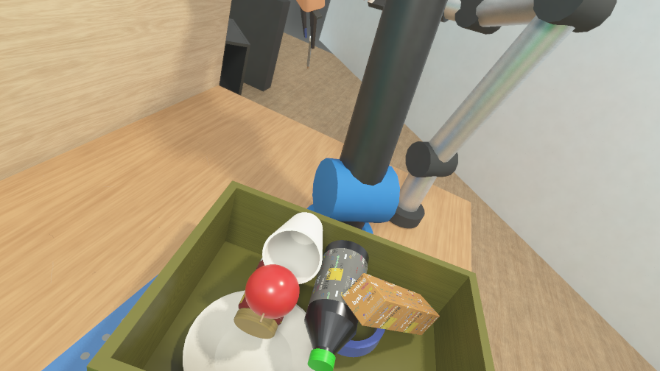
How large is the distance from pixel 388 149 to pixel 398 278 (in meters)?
0.207

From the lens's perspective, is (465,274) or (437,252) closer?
(465,274)

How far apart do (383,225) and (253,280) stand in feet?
1.397

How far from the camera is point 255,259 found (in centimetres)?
59.8

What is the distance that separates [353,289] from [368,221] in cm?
21.1

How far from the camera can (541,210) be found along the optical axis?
247.9 centimetres

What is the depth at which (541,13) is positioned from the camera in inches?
20.07

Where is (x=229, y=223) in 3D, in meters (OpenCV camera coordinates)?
(-0.162, 0.061, 0.585)

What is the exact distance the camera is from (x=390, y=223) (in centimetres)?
79.7

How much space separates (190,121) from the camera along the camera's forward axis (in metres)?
0.866

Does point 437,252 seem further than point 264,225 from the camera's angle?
Yes

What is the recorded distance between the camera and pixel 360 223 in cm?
63.7

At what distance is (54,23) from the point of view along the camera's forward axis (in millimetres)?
541

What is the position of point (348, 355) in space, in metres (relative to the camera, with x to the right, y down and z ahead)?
(0.024, 0.226, 0.482)

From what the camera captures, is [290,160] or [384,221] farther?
[290,160]

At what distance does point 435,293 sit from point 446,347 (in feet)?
0.267

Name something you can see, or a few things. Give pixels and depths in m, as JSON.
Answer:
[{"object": "cup", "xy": [297, 246], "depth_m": 0.533}, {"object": "box", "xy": [389, 306], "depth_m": 0.425}, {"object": "bottle", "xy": [330, 305], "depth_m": 0.436}]

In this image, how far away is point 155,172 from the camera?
691 millimetres
